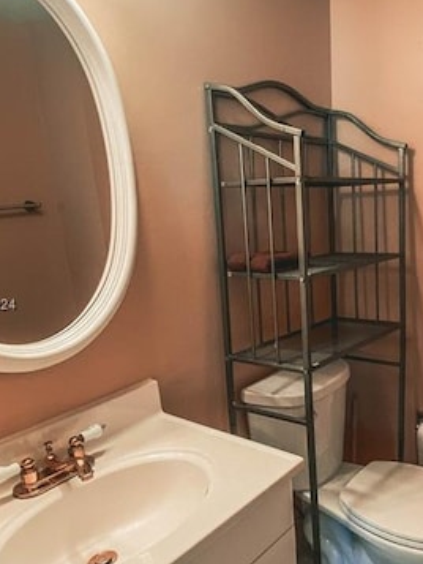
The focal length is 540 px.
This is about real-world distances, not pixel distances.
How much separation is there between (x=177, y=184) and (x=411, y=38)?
95 centimetres

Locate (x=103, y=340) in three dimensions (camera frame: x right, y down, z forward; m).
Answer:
(-0.24, 0.15, 1.39)

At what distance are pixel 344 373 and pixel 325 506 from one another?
417 mm

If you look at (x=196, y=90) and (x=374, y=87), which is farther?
(x=374, y=87)

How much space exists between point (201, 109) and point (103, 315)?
63 cm

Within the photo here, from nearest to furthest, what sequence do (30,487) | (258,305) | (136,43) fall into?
(30,487)
(136,43)
(258,305)

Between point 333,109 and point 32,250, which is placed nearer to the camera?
point 32,250

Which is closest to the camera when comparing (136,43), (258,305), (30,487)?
(30,487)

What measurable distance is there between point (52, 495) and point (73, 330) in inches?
13.8

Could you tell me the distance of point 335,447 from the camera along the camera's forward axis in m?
1.73

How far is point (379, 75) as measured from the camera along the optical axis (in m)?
1.85

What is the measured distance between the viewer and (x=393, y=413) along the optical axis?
2000 mm

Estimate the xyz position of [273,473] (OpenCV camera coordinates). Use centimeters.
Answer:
(14, 41, 114)

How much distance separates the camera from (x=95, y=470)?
1.25 metres

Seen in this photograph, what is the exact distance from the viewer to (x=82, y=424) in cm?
134

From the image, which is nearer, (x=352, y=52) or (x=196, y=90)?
(x=196, y=90)

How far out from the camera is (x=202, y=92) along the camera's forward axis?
1557 millimetres

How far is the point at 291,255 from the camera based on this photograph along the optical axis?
161cm

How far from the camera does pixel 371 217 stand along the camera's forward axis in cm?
196

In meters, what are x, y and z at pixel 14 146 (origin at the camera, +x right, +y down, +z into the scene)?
(-0.39, -0.28, 1.25)

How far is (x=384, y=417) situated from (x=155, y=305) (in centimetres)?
108

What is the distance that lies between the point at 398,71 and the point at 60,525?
1.66 meters

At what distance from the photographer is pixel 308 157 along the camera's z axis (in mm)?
1901
